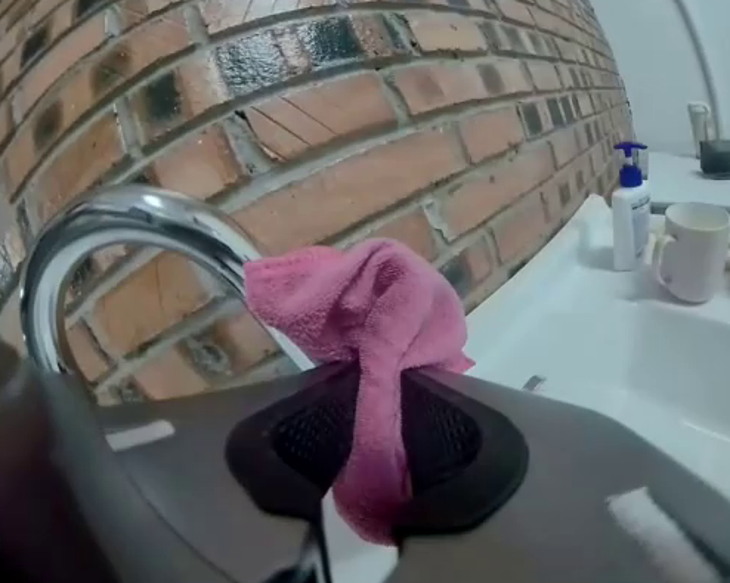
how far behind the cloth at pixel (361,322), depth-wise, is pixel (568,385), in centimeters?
6.8
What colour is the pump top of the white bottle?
The pump top is blue.
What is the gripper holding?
A pink cloth
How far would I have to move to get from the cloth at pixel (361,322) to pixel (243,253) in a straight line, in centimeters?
5.7
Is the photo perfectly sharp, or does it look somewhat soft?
The photo looks somewhat soft, with some blur near the edges.
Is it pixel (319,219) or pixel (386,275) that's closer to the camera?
pixel (386,275)
